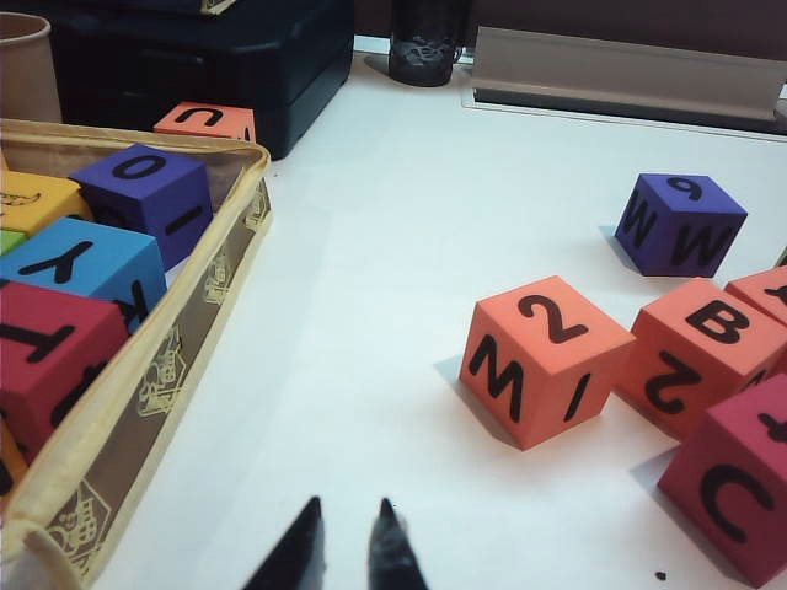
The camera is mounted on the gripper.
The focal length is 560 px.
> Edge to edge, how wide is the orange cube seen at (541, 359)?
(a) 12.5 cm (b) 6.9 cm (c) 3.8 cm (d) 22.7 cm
(b) 6.9 cm
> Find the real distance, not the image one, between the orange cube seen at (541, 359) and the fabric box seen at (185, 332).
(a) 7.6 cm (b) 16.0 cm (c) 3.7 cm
(b) 16.0 cm
